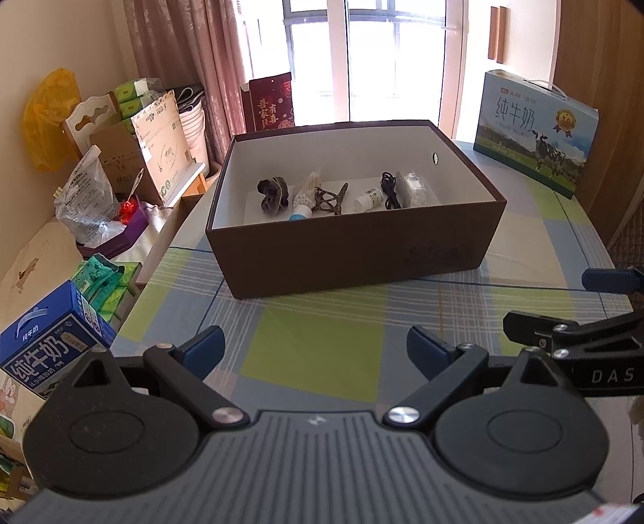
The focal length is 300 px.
the milk carton distance from lens (mm) = 482
straight-line distance the small white bottle at [369, 199] to the dark hair clip at [273, 196] (mm) = 153
the dark hair clip physical width (mm) = 42
depth reading for the small white bottle (mm) = 470
